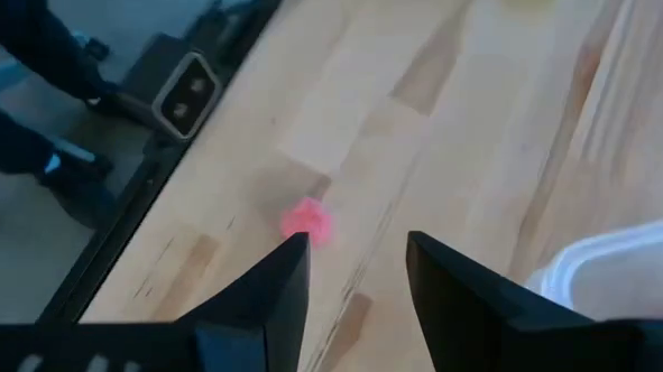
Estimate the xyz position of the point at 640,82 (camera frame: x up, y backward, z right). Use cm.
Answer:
(7.5, -26.2, 22.2)

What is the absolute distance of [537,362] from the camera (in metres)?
0.050

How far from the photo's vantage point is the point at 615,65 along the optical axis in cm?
26.4

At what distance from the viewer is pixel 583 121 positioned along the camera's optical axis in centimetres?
25.2

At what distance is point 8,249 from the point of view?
92.3cm

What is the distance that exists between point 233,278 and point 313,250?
0.163ft

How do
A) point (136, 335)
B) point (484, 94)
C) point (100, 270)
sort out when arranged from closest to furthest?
point (136, 335) < point (100, 270) < point (484, 94)

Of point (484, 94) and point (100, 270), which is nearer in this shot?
point (100, 270)

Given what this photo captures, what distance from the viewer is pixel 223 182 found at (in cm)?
23.0

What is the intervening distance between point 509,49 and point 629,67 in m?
0.089

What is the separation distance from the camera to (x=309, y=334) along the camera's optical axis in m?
0.209

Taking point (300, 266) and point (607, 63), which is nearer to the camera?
point (300, 266)

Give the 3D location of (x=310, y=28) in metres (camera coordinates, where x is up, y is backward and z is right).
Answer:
(0.114, -0.260, -0.016)

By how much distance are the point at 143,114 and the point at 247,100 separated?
7.1 cm

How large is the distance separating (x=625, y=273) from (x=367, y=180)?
16.8cm

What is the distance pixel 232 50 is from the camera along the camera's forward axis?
253 millimetres

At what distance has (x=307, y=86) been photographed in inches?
9.80

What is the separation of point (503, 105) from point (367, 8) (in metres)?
0.120

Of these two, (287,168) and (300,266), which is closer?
(300,266)

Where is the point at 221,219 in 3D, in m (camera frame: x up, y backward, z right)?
(-0.020, -0.225, -0.068)

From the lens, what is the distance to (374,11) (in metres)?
0.266

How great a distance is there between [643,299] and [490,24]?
0.680 ft

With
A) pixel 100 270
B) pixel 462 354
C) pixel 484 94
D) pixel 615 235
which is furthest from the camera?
pixel 484 94
